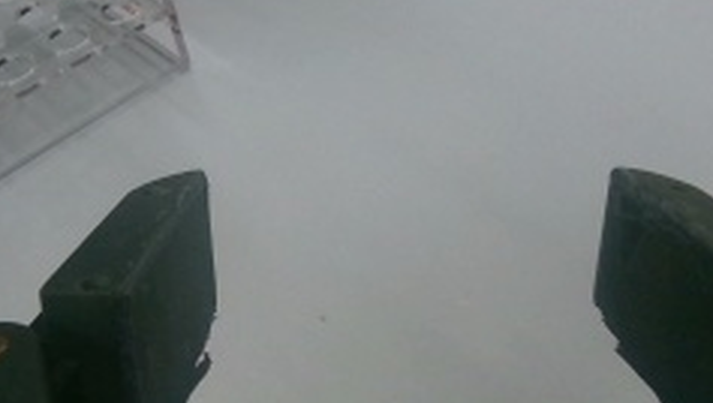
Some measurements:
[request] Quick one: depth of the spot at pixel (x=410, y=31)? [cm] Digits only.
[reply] 29.7
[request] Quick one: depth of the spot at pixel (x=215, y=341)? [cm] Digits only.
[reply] 20.3
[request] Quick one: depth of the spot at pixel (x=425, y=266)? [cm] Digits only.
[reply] 21.6
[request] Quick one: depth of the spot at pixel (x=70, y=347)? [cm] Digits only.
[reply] 7.1
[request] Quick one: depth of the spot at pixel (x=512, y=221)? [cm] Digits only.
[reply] 22.6
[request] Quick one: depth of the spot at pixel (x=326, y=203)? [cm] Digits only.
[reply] 23.6
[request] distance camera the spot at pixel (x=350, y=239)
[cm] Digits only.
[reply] 22.5
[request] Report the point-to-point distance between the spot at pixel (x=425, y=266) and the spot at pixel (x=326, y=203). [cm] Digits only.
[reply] 4.4
